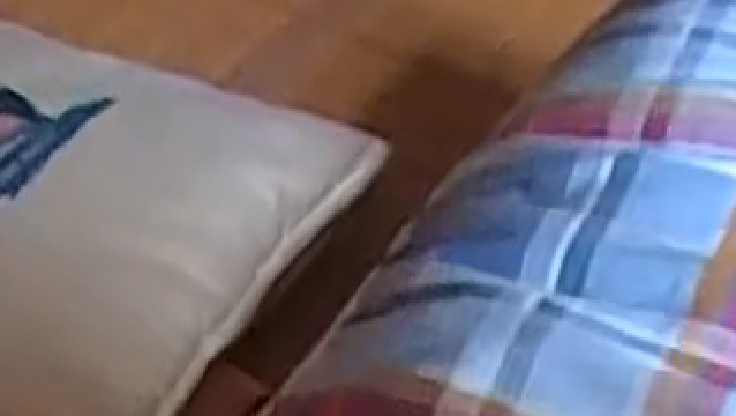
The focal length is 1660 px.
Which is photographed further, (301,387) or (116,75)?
(116,75)

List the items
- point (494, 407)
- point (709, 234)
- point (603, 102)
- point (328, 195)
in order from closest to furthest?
1. point (494, 407)
2. point (709, 234)
3. point (603, 102)
4. point (328, 195)

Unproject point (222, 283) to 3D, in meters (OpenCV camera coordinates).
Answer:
(-0.071, 0.037, 0.814)

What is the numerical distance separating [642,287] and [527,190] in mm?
79

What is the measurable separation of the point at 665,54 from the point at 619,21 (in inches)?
2.23

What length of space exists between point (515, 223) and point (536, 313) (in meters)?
0.068

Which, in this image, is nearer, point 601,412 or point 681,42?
point 601,412

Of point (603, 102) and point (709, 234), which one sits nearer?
point (709, 234)

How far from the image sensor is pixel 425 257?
0.742 meters

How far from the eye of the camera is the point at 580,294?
71.1 centimetres

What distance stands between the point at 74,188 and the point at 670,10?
0.317 meters

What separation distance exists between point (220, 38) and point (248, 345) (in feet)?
1.233

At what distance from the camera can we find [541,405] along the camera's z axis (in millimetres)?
660

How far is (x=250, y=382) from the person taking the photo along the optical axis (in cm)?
81.9

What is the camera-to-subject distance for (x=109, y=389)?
2.428ft

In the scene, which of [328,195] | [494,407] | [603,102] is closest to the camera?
[494,407]

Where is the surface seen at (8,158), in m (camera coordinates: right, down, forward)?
(-0.177, -0.024, 0.803)

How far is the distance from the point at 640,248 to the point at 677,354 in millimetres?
64

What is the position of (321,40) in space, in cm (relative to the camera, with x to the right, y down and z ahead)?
(-3.1, -11.4, 113.3)

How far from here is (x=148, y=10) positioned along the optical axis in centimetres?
115.6

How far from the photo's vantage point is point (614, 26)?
2.864ft

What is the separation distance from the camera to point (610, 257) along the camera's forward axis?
0.724m

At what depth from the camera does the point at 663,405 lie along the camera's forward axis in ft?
2.178
